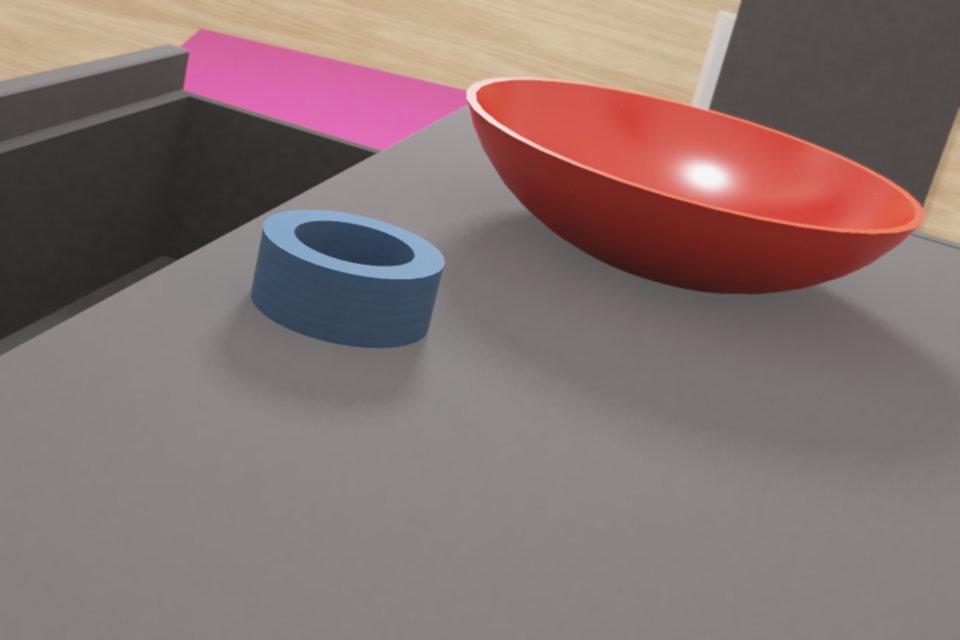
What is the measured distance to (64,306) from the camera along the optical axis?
0.602m

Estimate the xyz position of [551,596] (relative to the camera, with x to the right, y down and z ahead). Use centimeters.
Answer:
(1.3, 5.2, 25.5)

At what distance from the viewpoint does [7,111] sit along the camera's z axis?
1.722 feet

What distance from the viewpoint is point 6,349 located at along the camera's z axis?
551mm

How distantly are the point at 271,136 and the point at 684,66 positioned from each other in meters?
2.702

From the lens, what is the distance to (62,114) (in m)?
0.565

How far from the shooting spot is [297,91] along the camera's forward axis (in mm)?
1653

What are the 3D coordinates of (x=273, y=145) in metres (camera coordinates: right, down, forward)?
(-0.099, -0.083, 0.654)

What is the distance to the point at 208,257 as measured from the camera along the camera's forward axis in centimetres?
37.6

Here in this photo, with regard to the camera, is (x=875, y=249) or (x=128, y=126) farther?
(x=128, y=126)

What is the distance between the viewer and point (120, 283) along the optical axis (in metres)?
0.641

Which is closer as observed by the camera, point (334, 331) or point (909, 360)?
point (334, 331)

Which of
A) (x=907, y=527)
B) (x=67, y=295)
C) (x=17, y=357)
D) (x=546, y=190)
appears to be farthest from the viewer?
(x=67, y=295)

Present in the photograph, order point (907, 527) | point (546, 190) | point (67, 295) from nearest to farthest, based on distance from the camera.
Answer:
point (907, 527) < point (546, 190) < point (67, 295)

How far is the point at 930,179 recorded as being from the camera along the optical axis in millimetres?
3124

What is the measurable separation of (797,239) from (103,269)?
0.347 m

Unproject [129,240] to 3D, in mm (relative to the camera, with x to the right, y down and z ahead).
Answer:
(-165, -37, 644)

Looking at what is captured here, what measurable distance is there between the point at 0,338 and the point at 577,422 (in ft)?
1.032

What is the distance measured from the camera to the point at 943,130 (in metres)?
3.083

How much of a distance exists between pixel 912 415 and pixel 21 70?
139.87 inches

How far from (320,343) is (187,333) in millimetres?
33

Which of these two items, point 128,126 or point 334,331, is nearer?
point 334,331

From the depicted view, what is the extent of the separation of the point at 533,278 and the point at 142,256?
29.9cm
